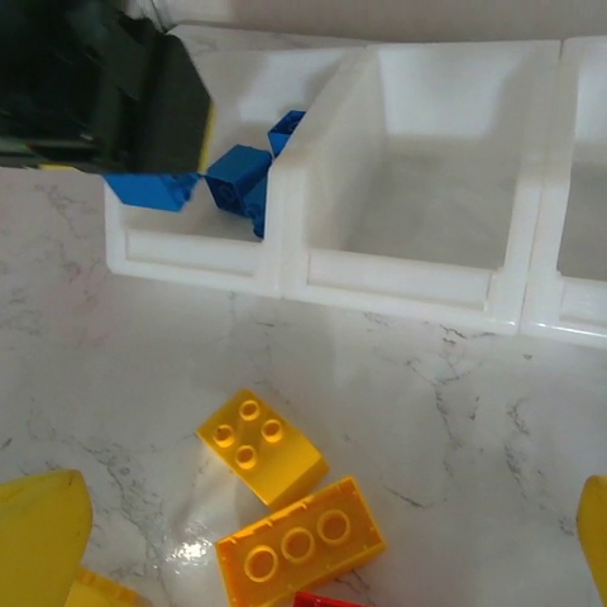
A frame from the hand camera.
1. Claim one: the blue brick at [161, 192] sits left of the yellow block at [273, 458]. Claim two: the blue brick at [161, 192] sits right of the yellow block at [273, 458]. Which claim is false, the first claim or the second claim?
The second claim.
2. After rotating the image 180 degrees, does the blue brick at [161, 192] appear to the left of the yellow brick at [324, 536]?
No.
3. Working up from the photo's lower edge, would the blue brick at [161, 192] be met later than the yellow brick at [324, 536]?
Yes.
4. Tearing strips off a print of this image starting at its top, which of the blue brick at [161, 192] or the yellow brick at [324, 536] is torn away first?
The blue brick.
